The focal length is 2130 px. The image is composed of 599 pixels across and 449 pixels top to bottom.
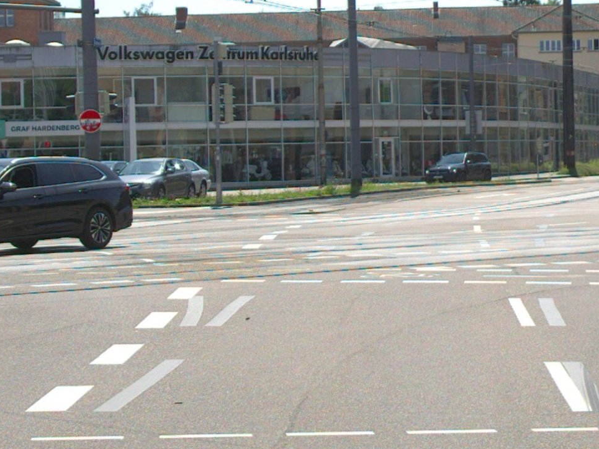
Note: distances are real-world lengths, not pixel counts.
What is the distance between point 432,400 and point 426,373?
1550 mm

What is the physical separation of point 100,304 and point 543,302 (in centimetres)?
442

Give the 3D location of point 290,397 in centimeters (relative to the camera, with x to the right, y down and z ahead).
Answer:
(-6, 112, 1389)

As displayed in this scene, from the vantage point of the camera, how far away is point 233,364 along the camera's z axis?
15933 millimetres

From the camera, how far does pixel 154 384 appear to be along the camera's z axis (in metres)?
14.6

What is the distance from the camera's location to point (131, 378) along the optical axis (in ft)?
49.5

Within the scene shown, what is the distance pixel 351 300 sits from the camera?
70.8 ft

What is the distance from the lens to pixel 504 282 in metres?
23.8

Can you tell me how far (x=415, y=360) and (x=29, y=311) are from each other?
17.9 ft

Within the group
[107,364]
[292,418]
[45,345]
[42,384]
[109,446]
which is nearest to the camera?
[109,446]

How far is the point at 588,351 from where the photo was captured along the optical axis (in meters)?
16.9

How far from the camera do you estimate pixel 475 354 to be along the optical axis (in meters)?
16.7

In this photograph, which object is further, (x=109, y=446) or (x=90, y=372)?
(x=90, y=372)

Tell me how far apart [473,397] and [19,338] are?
18.2 feet

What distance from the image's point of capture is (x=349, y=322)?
63.2 feet

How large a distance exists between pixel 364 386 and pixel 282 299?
713 centimetres

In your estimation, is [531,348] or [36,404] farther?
[531,348]

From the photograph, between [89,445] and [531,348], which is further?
[531,348]

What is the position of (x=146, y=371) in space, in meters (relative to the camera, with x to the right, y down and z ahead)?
(-1.11, 1.07, 15.55)

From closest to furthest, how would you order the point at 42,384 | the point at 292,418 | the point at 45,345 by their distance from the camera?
the point at 292,418, the point at 42,384, the point at 45,345

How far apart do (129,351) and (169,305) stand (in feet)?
13.3

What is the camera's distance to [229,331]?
18602mm

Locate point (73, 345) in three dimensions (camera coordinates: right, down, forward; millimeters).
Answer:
(-1850, 983, 17518)
